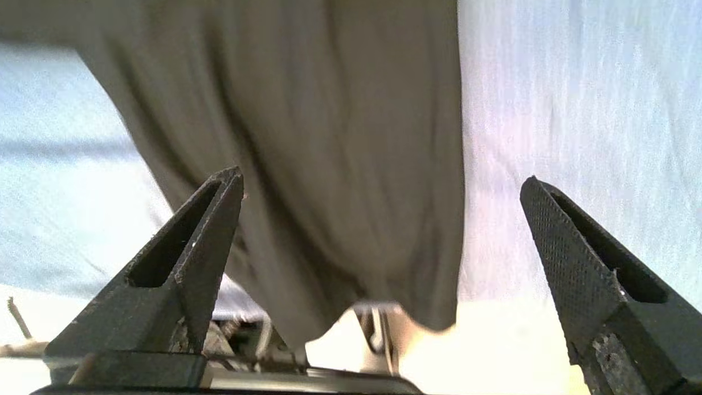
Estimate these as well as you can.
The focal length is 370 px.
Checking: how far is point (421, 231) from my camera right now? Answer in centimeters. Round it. 22
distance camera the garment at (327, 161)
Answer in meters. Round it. 0.20
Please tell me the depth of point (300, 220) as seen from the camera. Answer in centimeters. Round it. 23
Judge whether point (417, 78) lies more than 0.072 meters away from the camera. Yes.
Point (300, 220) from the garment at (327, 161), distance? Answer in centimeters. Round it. 5
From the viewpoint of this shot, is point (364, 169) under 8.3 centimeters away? No.
